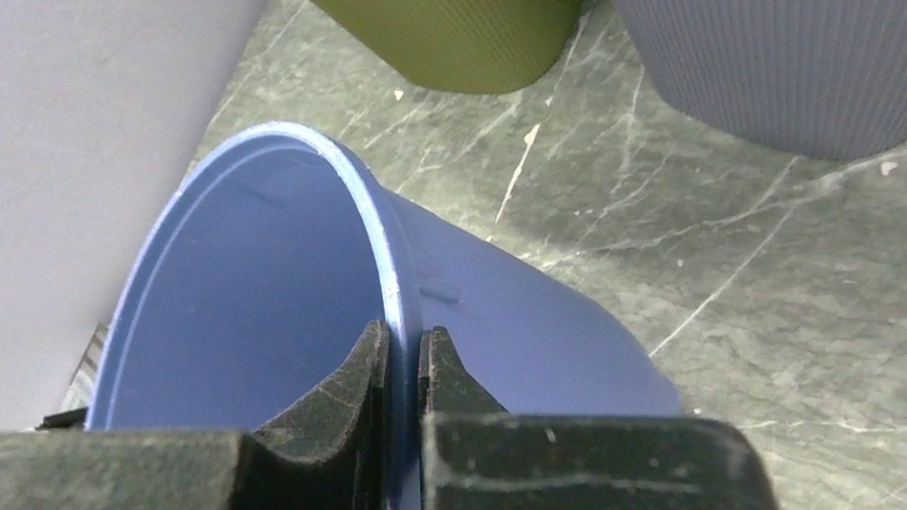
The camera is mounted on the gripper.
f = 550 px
### Is the blue container seen at (290,253) rightward of where the gripper currently is?
no

### Looking down from my wrist, is the grey slatted basket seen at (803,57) off to my left?
no

### Quick sanity check: is the large container seen at (467,29) closer than 20cm to the end effector tips?
no

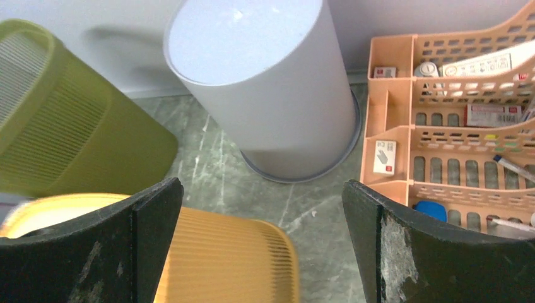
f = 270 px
### Is the small white box seen at (385,146) rightward of where the gripper currently is?
yes

### Looking down from my wrist, is the basket seen at (84,144) off to my left?
yes

### Quick sanity check: is the perforated peach organizer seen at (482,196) closer than 50cm to the end effector tips?
yes

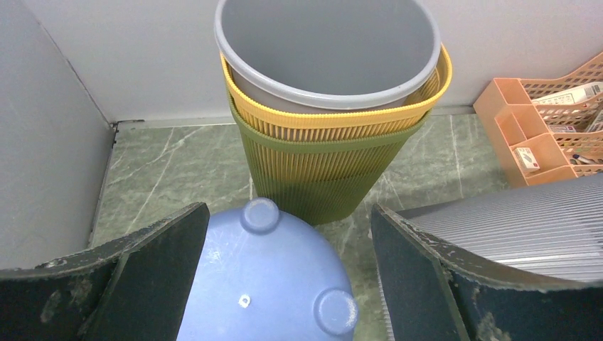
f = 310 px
### Is the large container seen at (323,56) rightward of where the gripper currently is?
yes

### Looking down from my wrist, is the blue container seen at (271,290) off to my left?
yes

### Quick sanity check: is the basket seen at (285,126) closer than 10cm to the end effector tips?
no

